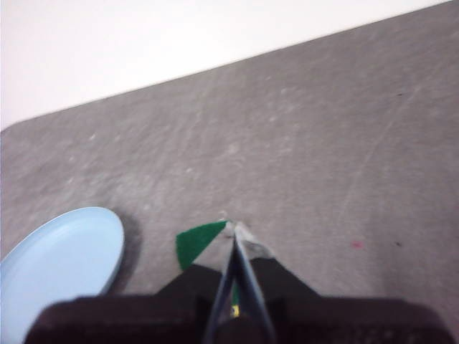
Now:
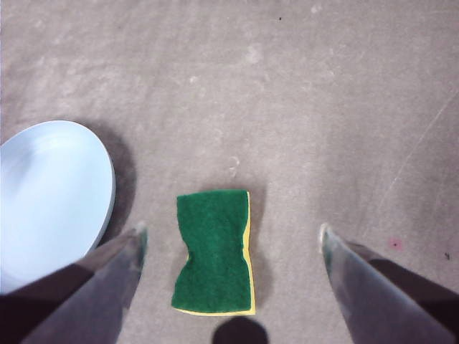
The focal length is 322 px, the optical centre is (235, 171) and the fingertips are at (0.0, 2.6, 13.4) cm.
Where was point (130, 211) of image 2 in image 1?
[136, 266]
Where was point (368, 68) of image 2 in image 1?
[313, 142]
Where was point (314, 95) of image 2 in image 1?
[278, 163]
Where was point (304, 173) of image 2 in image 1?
[277, 211]
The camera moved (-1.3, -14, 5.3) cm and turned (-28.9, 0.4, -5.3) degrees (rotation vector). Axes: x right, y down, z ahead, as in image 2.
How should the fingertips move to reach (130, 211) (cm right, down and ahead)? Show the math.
Match in image 1: (136, 266)
Lens distortion: small
Without the rotation = (136, 266) rotated by (28.9, -0.4, 5.3) degrees = (134, 90)
Disparity in y = 90 − 211 = -121 px
Pixels from centre = 90 − 171 = -81 px
Depth = (focal length × move down − pixels from centre × move ahead) ÷ disparity = (322 × (-14) − (-81) × 5.3) ÷ (-121) = (-4508 − (-429.3)) ÷ (-121) = -4078.7 ÷ (-121) = 33.7 cm
Right of the camera = (x − centre x) × depth ÷ focal length = (130 − 235) × 33.7 ÷ 322 = -11.0 cm
Down from the camera = (y − centre y) × depth ÷ focal length = (211 − 171) × 33.7 ÷ 322 = 4.2 cm
From the fingertips = (right, down, depth) − fingertips = (-11.0, 4.2, 33.7) − (0.0, 2.6, 13.4) = (-11.0, 1.6, 20.3) cm
Is that point where the fingertips would close? no
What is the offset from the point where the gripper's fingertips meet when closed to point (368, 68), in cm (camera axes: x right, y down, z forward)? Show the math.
Match in image 1: (313, 142)
Lens distortion: small
Without the rotation = (313, 142) rotated by (28.9, -0.4, 5.3) degrees = (337, -36)
Disparity in y = -36 − 68 = -104 px
Pixels from centre = -36 − 171 = -207 px
Depth = (focal length × move down − pixels from centre × move ahead) ÷ disparity = (322 × (-14) − (-207) × 5.3) ÷ (-104) = (-4508 − (-1097.1)) ÷ (-104) = -3410.9 ÷ (-104) = 32.8 cm
Right of the camera ≈ 13.4 cm
Down from the camera ≈ -10.4 cm
From the fingertips = (right, down, depth) − fingertips = (13.4, -10.4, 32.8) − (0.0, 2.6, 13.4) = (13.4, -13.0, 19.4) cm
Is that point where the fingertips would close? no
